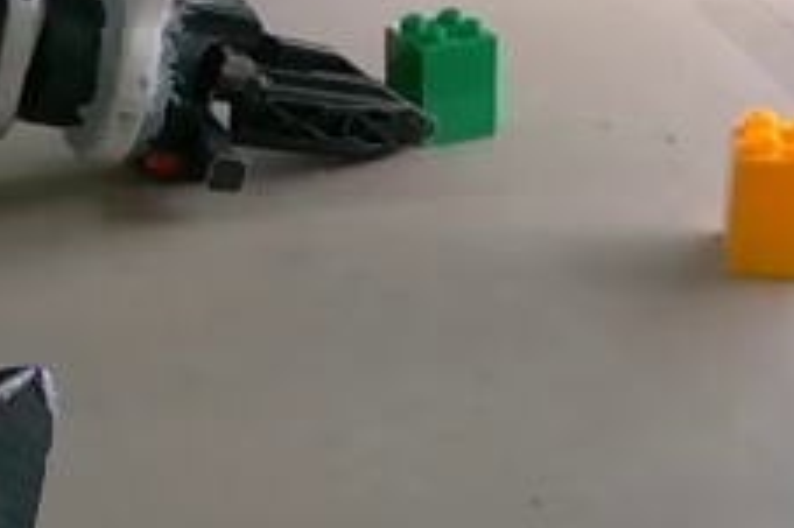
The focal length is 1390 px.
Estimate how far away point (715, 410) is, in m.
0.337
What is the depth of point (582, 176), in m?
0.465
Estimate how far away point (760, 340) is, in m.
0.368
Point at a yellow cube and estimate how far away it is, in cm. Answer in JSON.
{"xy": [792, 166], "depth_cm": 39.1}
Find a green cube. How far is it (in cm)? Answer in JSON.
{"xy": [442, 57], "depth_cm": 48.7}
